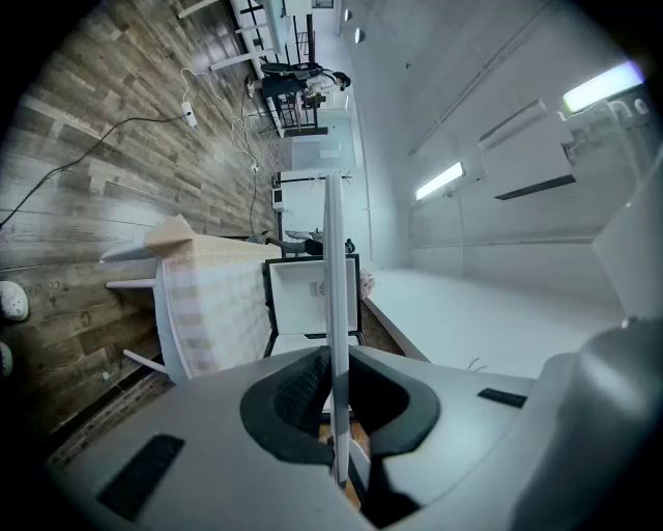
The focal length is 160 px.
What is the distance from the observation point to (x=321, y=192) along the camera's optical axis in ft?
11.251

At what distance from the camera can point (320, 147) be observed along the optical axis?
3.466 m

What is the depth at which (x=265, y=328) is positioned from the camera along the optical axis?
2.334 ft

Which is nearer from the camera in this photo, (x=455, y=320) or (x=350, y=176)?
(x=455, y=320)

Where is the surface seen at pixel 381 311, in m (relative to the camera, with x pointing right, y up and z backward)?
(0.337, -0.316, -1.032)

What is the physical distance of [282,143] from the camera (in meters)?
3.479

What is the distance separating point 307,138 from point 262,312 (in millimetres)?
4559

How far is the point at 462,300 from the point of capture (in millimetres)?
1004

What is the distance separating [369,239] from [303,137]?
326.1cm

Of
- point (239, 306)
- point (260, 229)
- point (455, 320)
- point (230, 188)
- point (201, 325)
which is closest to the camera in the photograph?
point (201, 325)

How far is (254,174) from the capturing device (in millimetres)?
2213

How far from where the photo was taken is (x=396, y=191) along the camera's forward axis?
3.460m

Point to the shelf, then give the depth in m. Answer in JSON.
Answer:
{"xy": [334, 270], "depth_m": 0.084}

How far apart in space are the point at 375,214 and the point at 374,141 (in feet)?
6.567

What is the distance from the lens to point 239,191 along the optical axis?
1.819 m

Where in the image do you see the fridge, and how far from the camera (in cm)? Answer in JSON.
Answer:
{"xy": [311, 295], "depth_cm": 82.0}

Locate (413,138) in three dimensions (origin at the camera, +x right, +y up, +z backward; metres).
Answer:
(2.069, 3.274, -3.081)

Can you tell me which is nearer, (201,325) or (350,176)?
(201,325)

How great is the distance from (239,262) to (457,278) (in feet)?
7.810
